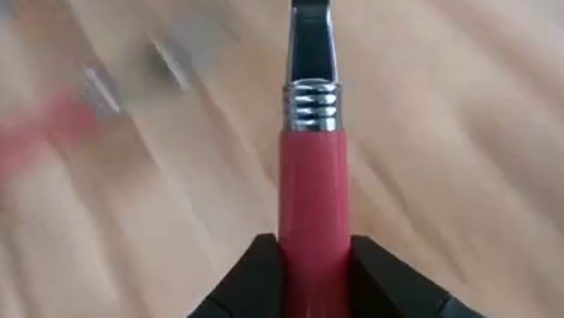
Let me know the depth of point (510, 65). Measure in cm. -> 26 cm
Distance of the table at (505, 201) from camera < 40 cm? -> yes
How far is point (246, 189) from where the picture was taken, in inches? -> 10 in
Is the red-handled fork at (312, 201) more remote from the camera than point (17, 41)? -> no
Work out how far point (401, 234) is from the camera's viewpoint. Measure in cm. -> 22 cm
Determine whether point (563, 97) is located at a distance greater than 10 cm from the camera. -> yes
